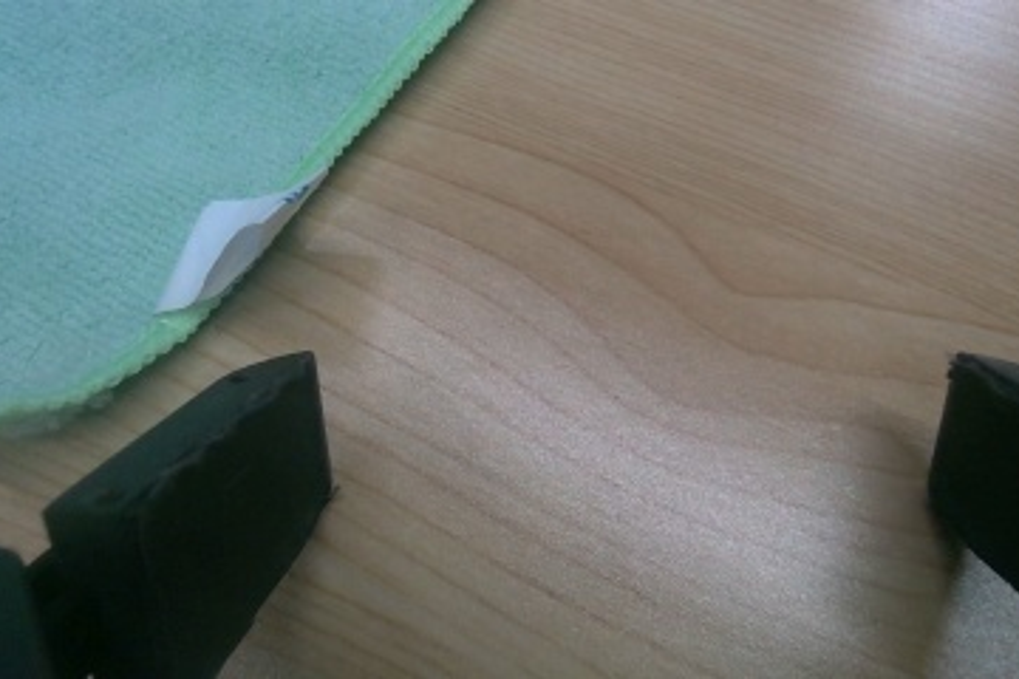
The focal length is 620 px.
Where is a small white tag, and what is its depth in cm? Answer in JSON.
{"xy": [239, 224], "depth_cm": 10.7}
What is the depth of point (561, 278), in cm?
11.3
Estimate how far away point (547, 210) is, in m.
0.120
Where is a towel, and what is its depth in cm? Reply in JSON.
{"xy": [162, 106], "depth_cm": 13.3}
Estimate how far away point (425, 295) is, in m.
0.112
